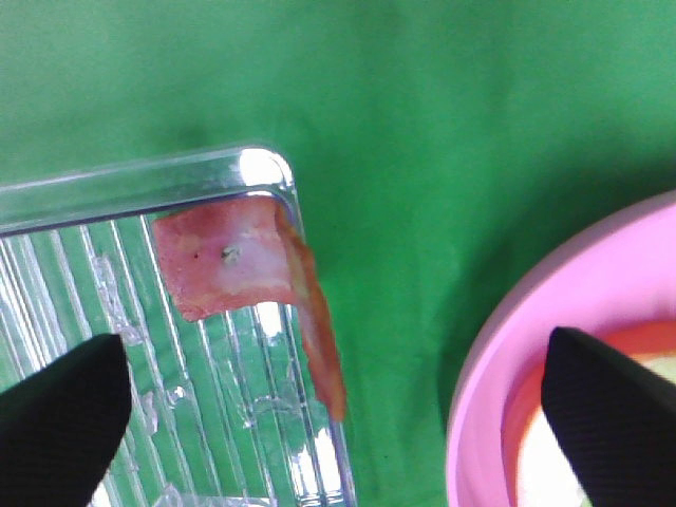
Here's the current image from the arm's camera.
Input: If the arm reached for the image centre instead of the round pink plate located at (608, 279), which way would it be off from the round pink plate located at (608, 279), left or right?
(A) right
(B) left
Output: B
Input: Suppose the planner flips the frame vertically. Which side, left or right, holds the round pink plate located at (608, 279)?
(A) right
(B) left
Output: A
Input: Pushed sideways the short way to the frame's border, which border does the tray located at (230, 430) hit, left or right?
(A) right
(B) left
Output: B
